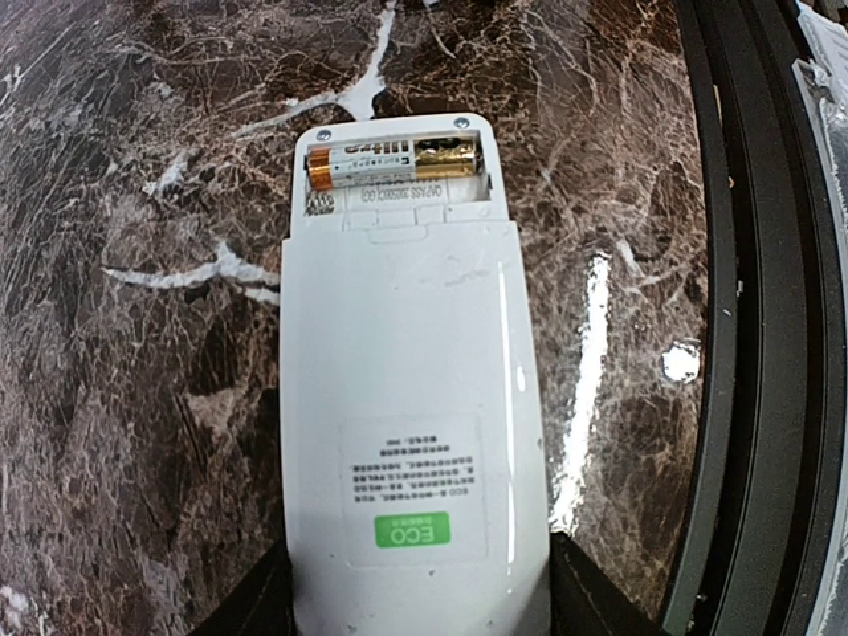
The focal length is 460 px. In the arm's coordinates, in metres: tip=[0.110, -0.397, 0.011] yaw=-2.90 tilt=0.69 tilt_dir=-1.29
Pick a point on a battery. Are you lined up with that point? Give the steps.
Battery: at (392, 159)
Going straight down, the gripper lands at: (423, 560)
Error right in the picture ≈ -0.004 m
Error up in the picture ≈ 0.095 m
Picture right, in the arm's axes = (cos(yaw), sin(yaw)) = (cos(-2.90), sin(-2.90)) = (-0.971, -0.239)
Picture up, in the arm's axes = (-sin(yaw), cos(yaw)) = (0.239, -0.971)
Move = error right × picture right + error up × picture up = -0.004 × (-0.971, -0.239) + 0.095 × (0.239, -0.971) = (0.027, -0.091) m
Target = tip + move = (0.110, -0.397) + (0.027, -0.091) = (0.137, -0.488) m
Length of the move = √(0.027² + (-0.091)²) = 0.095 m
Lined up (within 0.02 m)? 0.095 ≥ 0.02, so no
